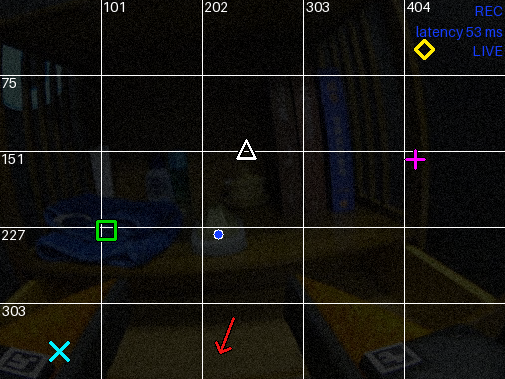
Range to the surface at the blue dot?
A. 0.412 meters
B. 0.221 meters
A
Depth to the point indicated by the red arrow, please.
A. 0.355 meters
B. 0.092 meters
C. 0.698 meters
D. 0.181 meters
A
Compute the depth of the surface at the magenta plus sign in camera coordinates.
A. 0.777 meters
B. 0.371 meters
B
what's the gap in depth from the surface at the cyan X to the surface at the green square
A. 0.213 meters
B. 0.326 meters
B
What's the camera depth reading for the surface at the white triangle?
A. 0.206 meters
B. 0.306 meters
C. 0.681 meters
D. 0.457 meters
C
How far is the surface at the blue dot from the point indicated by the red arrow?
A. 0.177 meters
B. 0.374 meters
A
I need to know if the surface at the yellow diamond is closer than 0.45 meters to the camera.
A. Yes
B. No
B
